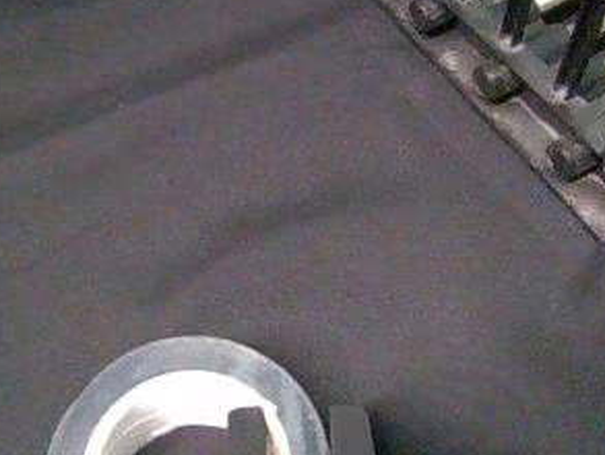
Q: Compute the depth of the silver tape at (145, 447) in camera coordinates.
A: 192 mm
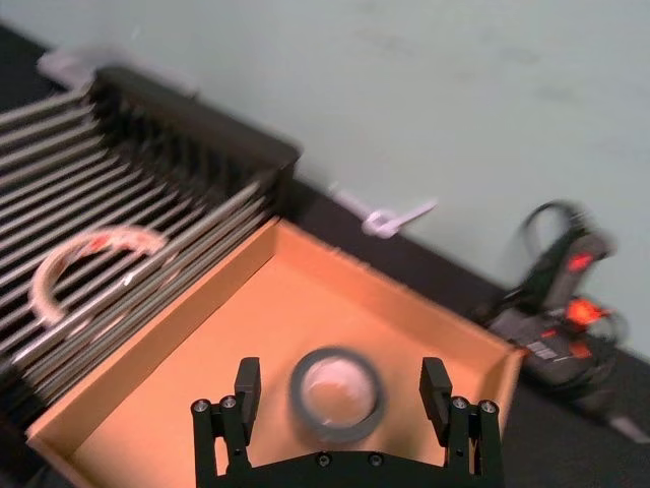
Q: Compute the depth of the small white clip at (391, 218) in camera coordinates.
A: 374 mm
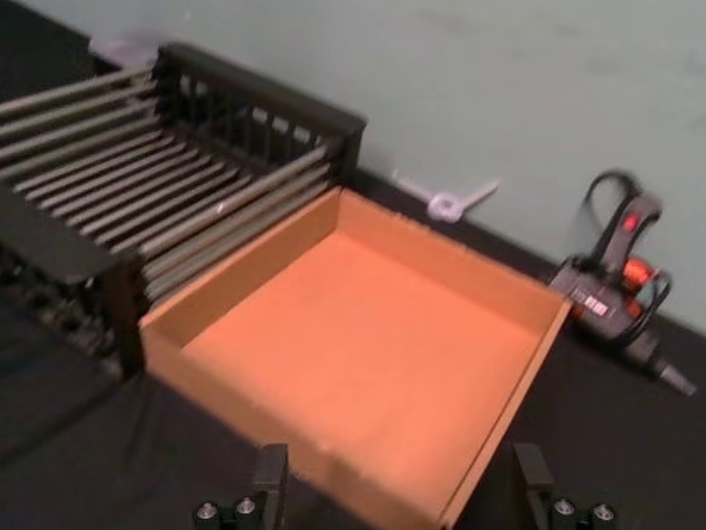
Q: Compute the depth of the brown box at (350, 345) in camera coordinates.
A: 367 mm
